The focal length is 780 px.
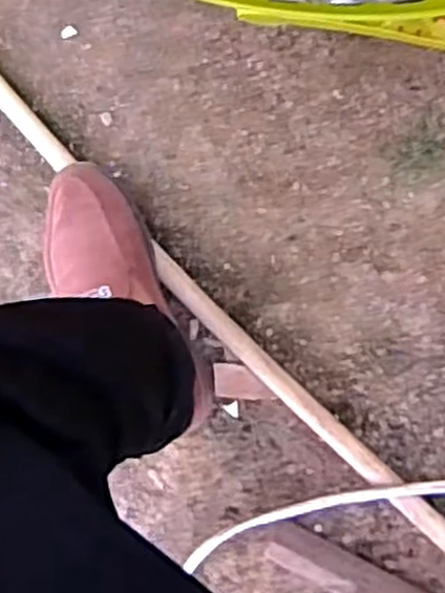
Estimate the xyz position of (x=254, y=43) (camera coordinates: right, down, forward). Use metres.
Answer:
(0.031, -0.236, 0.709)

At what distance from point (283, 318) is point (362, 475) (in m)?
0.15

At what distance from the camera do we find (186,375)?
26.58 inches

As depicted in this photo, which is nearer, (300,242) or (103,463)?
(103,463)

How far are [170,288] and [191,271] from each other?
0.03 metres

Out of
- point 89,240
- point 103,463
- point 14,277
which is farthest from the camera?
point 14,277

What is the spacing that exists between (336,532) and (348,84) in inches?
15.83

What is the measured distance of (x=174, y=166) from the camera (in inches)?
29.11

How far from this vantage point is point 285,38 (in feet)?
2.32

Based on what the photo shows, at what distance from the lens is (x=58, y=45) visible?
0.73 metres

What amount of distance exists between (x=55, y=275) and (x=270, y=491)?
0.28 metres

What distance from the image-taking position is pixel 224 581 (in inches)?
31.06

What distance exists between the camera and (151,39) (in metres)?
0.72

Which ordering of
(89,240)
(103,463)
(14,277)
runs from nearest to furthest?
(103,463) → (89,240) → (14,277)

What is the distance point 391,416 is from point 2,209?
1.350 feet

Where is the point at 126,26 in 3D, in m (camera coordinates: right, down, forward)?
(-0.092, -0.259, 0.719)

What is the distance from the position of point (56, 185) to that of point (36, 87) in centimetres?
10.6

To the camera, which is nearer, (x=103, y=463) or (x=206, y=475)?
(x=103, y=463)

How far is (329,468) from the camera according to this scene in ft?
2.47

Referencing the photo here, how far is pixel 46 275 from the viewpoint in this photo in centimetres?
74.2

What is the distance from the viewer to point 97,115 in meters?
0.74

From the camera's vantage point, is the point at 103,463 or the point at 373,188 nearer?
the point at 103,463

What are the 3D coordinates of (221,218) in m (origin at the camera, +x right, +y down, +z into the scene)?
(-0.001, -0.074, 0.739)
